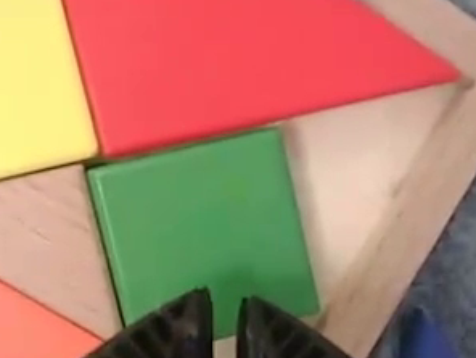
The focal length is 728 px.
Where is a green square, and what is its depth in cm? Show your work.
Location: (201, 221)
Edge pixels: (109, 263), (300, 219)
Apparent size = sqrt((300 - 109)**2 + (263 - 219)**2) = 196 px
Real size ~ 3.5 cm
Distance from the camera = focal length * real size / apparent size = 728 * 3.5 / 196 = 13.0 cm
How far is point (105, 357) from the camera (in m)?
0.10
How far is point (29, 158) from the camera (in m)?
0.12
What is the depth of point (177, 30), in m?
0.13
